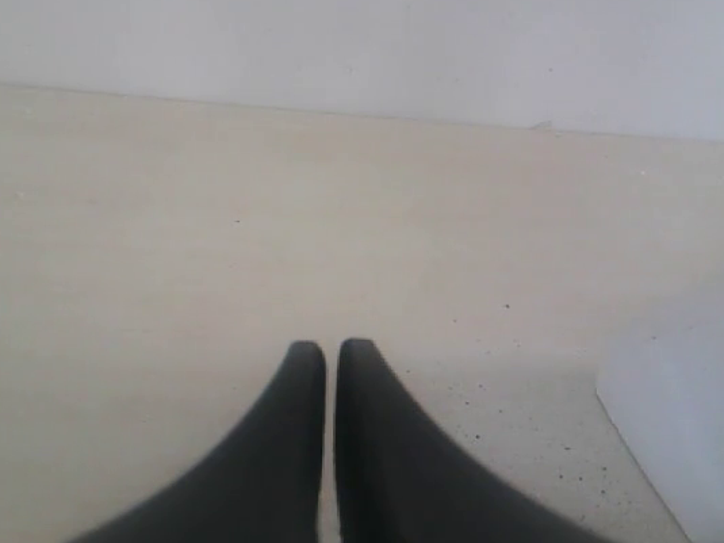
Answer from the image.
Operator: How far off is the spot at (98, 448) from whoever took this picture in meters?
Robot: 0.319m
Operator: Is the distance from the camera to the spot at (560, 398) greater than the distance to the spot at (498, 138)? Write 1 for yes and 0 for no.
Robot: 0
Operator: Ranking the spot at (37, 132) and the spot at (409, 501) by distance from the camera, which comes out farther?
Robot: The spot at (37, 132)
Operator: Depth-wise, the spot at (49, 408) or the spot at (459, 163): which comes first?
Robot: The spot at (49, 408)
